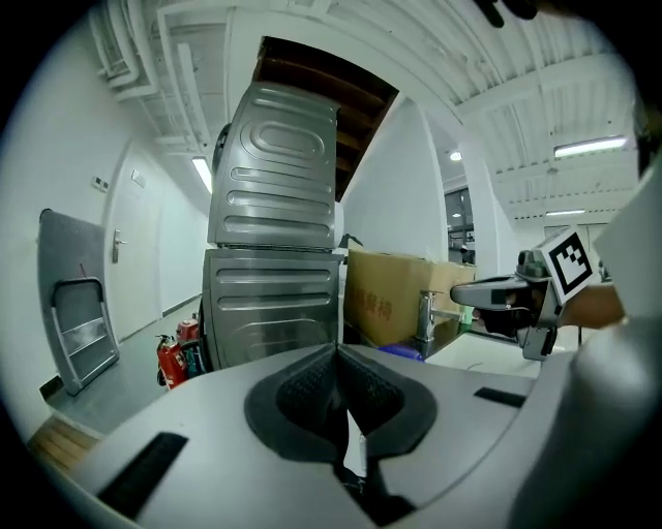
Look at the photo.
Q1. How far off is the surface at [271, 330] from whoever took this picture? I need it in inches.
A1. 20.7 in

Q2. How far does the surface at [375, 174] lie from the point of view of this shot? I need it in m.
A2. 1.539 m

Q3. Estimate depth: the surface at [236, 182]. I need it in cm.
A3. 45.9 cm

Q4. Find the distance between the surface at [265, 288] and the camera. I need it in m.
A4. 0.519 m

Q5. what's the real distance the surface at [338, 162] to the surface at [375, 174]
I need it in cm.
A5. 44.8 cm

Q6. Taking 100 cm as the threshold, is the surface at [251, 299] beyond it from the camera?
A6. no

